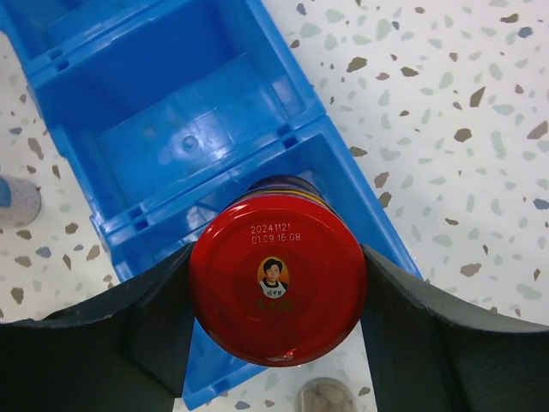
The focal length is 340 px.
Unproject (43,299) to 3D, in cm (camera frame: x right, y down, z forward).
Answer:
(-27.1, 10.1, 38.0)

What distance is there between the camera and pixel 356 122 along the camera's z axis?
1.224ft

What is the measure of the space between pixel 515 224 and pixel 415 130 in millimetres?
145

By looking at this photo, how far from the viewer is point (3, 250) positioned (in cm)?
38.7

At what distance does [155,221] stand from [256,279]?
6.82 inches

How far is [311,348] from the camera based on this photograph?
12.1cm

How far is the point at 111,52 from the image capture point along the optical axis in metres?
0.287

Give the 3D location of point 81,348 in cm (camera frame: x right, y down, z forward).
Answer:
(-3.8, 2.6, 6.3)

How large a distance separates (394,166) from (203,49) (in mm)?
235

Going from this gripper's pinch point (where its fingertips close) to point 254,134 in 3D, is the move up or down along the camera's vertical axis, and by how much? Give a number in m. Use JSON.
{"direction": "up", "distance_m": 0.103}

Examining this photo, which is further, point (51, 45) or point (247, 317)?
point (51, 45)

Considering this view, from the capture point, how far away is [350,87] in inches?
14.80

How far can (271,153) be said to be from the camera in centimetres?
26.4

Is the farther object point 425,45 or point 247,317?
point 425,45

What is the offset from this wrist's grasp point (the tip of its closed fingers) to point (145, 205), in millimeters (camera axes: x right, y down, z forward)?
(-106, -22, 117)

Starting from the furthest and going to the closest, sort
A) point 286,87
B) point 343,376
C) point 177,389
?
point 343,376
point 286,87
point 177,389

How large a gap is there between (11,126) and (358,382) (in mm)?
494

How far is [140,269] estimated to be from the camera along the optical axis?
332 millimetres

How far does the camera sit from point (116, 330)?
0.075 metres

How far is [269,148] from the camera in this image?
26.4 centimetres

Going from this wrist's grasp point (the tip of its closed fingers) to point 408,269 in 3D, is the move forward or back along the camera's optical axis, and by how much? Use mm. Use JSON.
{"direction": "forward", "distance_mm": 100}

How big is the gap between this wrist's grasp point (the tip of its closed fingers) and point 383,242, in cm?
13.5

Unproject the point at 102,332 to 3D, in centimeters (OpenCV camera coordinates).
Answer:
(-3.7, 2.5, 7.0)

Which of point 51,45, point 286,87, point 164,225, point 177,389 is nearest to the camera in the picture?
point 177,389

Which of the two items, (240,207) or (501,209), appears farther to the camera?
(501,209)

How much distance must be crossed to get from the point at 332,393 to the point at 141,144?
0.335 metres

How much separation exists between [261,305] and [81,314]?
0.195ft
